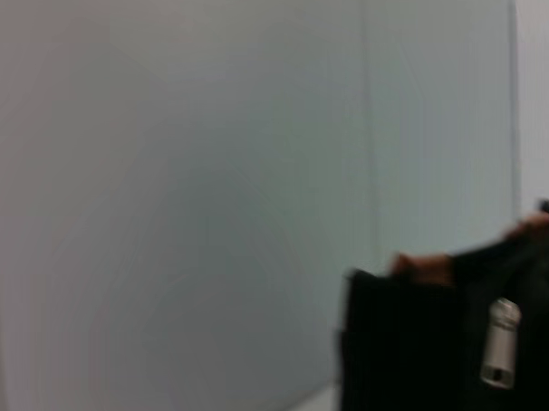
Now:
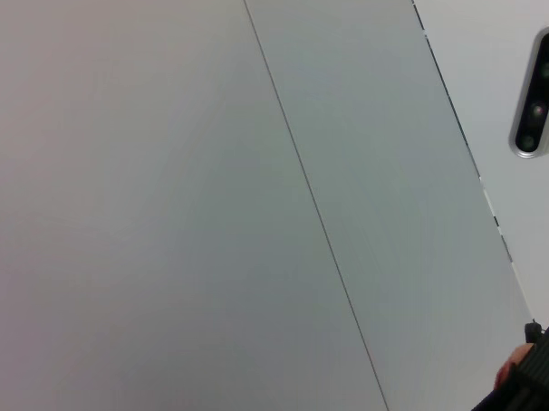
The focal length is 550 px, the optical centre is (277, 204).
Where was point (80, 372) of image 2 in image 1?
[140, 162]
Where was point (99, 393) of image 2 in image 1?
[152, 185]
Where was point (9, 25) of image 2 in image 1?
out of view
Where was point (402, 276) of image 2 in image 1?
[424, 159]
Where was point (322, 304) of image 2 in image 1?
[350, 164]
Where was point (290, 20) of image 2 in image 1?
out of view
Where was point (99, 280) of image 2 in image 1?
[168, 85]
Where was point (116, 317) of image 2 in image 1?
[177, 123]
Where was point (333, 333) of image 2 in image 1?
[353, 192]
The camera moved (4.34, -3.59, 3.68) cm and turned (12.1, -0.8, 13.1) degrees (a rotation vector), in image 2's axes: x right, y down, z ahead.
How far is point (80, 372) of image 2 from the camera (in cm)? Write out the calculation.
In image 1: (140, 162)
Lens distortion: small
With the camera's turn undone = (140, 162) rotated by (-12.1, 0.8, -13.1) degrees = (154, 309)
Parallax in x = 154 - 80 = 74 px
Pixels from centre = 154 - 277 = -123 px
Depth = (focal length · move right - pixels from centre · move ahead) / parallax = (550 · 4.34 - (-123) · 3.68) / 74 = (2387 - (-452.64)) / 74 = 2839.64 / 74 = 38.4 cm
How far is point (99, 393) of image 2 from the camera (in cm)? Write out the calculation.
In image 1: (152, 185)
Lens distortion: small
With the camera's turn undone = (152, 185) rotated by (-12.1, 0.8, -13.1) degrees = (170, 330)
Parallax in x = 170 - 99 = 71 px
Pixels from centre = 170 - 277 = -107 px
Depth = (focal length · move right - pixels from centre · move ahead) / parallax = (550 · 4.34 - (-107) · 3.68) / 71 = (2387 - (-393.76)) / 71 = 2780.76 / 71 = 39.2 cm
